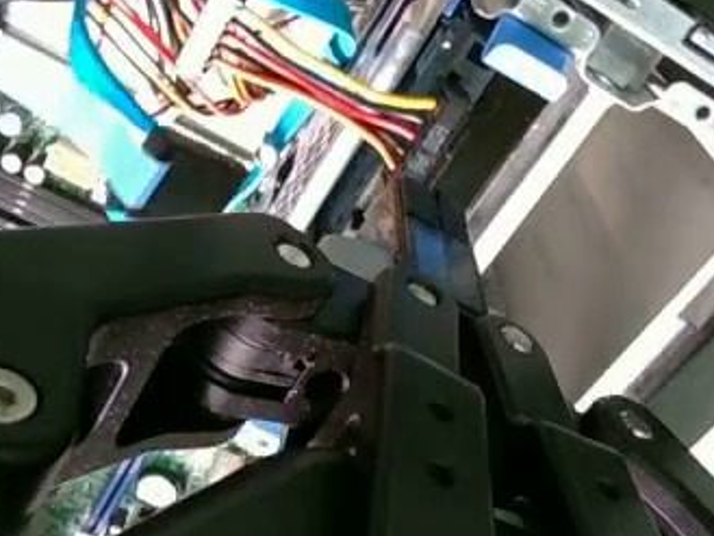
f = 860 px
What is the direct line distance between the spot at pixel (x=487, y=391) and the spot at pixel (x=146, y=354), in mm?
Estimated: 47 mm.
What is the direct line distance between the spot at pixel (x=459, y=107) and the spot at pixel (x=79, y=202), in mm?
Estimated: 214 mm.
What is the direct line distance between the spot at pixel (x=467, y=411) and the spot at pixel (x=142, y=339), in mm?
Estimated: 37 mm.
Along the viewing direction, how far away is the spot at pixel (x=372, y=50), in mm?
218 mm.
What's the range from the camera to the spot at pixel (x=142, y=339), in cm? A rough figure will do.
9 cm from the camera.
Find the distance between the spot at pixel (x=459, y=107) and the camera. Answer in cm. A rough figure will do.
The depth is 17 cm.
